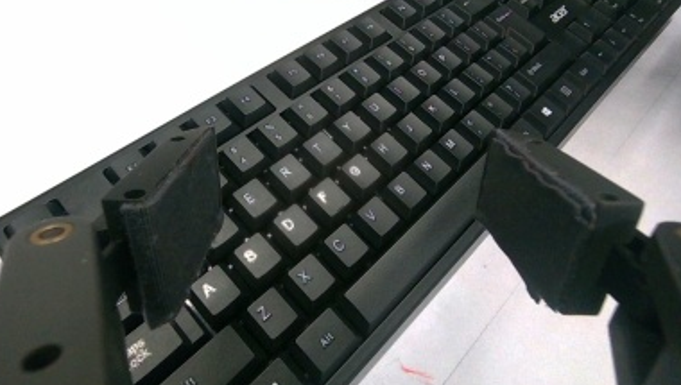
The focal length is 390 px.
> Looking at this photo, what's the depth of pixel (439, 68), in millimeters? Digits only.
210
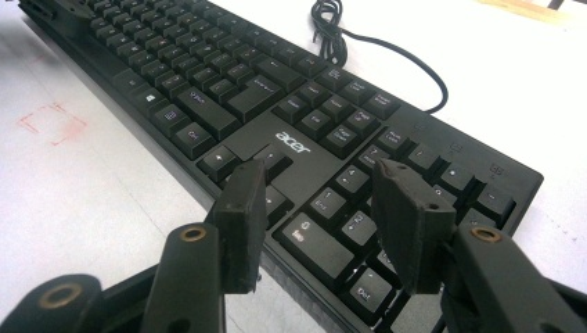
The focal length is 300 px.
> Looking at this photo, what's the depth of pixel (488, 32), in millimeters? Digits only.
292
